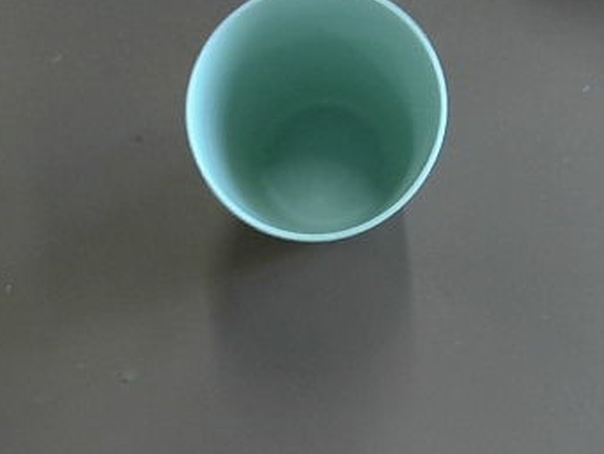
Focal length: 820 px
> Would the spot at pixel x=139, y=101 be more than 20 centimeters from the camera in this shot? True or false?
True
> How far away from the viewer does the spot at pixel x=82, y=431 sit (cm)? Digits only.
31.3
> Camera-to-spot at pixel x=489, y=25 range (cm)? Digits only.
32.4
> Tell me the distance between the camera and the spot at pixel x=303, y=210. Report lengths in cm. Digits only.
31.6
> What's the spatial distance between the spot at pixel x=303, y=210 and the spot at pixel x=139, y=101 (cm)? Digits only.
7.9
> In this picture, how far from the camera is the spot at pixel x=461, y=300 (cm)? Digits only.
31.0
